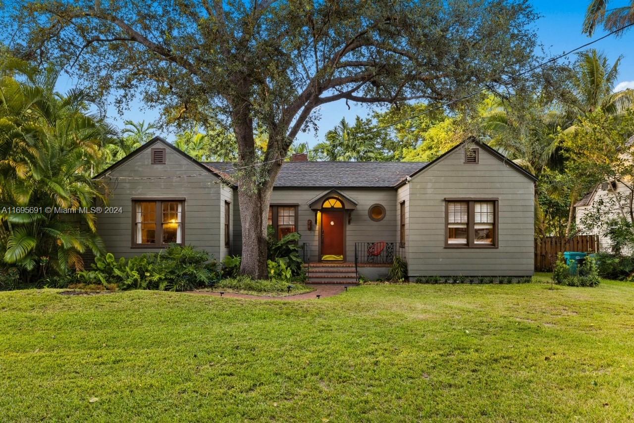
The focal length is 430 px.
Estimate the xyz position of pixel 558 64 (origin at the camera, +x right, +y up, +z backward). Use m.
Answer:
(5.94, 3.61, -10.52)

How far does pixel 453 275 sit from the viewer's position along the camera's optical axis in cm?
1338

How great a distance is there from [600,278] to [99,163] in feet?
50.8

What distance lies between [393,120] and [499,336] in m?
9.12

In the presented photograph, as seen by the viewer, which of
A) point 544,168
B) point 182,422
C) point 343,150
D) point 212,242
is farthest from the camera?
point 343,150

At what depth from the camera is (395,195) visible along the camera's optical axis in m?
15.3

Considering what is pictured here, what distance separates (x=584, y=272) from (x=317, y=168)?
31.6 ft

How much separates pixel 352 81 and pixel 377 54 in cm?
101

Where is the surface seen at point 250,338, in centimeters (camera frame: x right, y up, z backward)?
(-98, -185, -626)

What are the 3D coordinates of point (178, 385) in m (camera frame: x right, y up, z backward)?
(-1.47, -1.85, -4.55)

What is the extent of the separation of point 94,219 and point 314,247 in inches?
277

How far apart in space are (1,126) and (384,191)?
11.3m

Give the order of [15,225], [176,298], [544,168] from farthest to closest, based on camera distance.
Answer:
[544,168] → [15,225] → [176,298]

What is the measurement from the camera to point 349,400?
423cm

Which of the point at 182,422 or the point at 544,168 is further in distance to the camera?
the point at 544,168

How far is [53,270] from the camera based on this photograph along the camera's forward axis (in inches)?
450

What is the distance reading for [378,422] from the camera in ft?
12.5

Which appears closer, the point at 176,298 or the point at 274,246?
the point at 176,298

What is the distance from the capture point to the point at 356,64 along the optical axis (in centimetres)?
1162

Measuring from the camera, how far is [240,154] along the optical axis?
11836 mm

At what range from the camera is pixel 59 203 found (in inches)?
412

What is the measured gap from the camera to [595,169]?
14.6 m

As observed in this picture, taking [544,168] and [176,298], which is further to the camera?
[544,168]
